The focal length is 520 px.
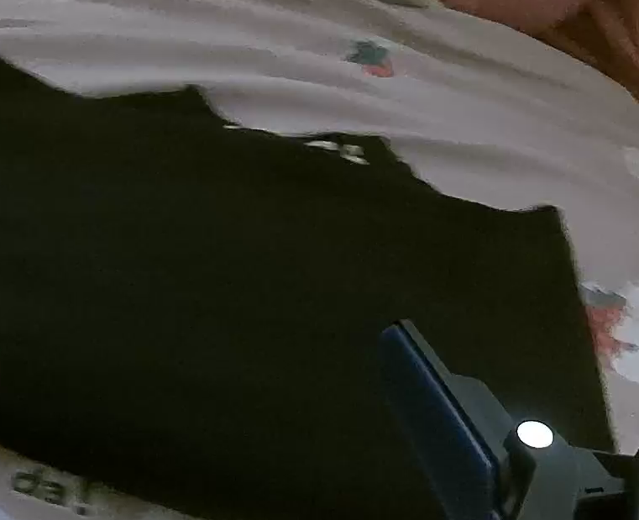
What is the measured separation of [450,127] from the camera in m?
0.381

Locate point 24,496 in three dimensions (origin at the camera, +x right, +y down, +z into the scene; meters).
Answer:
(-0.094, 0.087, 0.144)

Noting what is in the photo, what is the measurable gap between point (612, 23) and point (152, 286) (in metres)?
0.585

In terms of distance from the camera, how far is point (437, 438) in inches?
3.67

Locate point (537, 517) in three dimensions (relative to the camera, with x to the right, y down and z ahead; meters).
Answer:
(0.033, 0.037, 0.063)

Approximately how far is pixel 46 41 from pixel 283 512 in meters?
0.366

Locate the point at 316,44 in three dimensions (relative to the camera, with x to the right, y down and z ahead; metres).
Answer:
(0.003, -0.187, 0.426)

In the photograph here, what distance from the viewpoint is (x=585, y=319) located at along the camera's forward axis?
0.267m

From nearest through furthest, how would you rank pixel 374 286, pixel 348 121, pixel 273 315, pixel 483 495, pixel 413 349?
pixel 483 495 < pixel 413 349 < pixel 273 315 < pixel 374 286 < pixel 348 121

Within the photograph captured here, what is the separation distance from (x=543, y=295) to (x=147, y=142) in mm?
247

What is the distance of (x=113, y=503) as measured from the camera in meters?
0.155

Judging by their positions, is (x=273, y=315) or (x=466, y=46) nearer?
(x=273, y=315)

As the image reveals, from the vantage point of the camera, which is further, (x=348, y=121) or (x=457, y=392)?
(x=348, y=121)

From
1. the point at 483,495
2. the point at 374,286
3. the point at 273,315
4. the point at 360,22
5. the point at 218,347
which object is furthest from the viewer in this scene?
the point at 360,22

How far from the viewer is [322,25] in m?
0.443

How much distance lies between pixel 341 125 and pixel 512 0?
27.8 cm

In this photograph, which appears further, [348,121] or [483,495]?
[348,121]

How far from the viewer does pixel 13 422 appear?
0.489 ft

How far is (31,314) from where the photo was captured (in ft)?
0.563

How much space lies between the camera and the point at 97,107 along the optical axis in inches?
11.48

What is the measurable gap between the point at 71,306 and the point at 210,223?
0.087m

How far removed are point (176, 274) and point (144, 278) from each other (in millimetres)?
15

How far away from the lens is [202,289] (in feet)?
0.717
